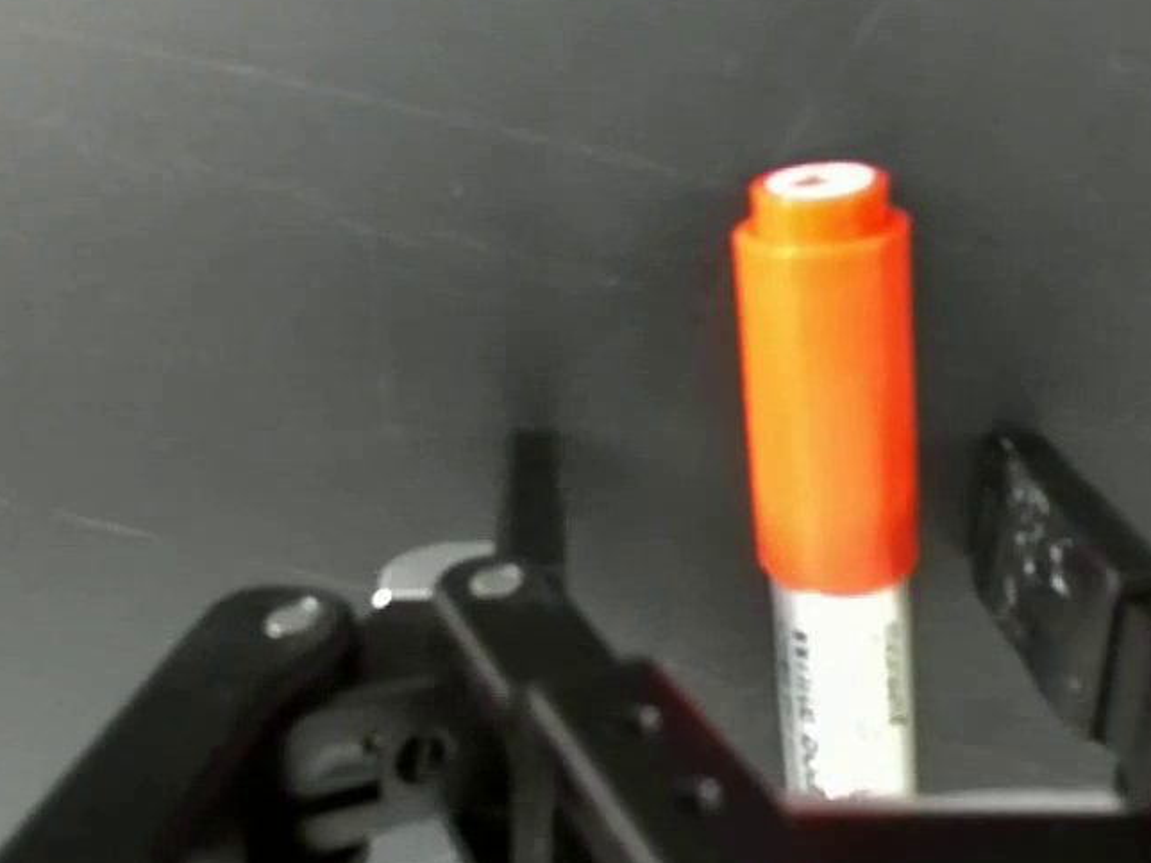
How wide must the gripper open to fit around the red cap? Use inches. Number only.
0.8
Tell me the actual length of the red cap. Use inches. Number only.
2.0
what's the real distance the pale printed barrel at pixel [848, 690] to the red cap at pixel [826, 377]
Use inches. Number only.
1.7
i need the depth for the red cap
Use inches. Number only.
5.8
